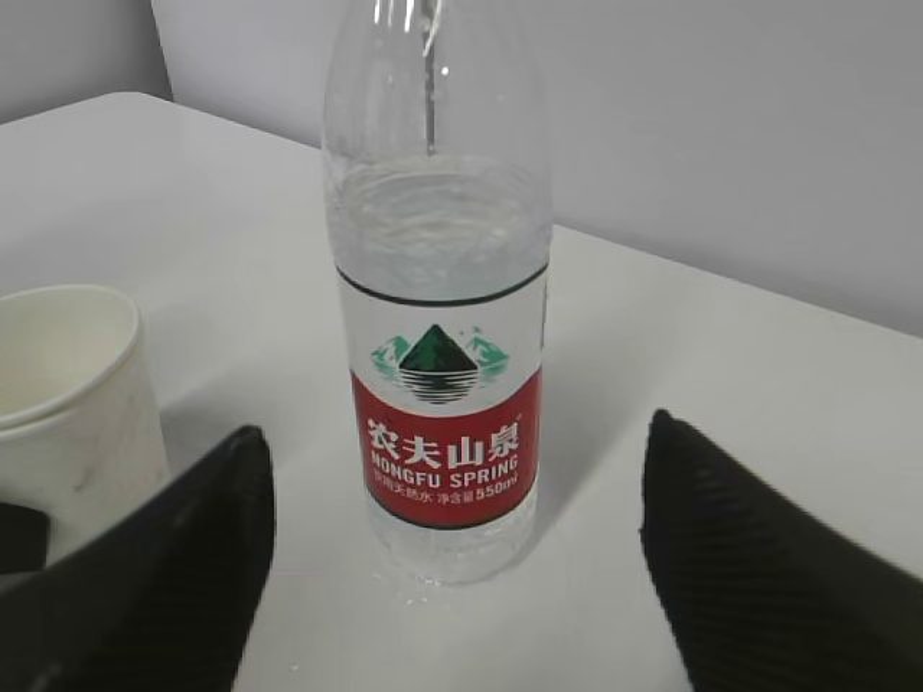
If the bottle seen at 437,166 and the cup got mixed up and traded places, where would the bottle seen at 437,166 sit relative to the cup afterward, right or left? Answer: left
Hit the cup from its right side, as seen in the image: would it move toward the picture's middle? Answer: no
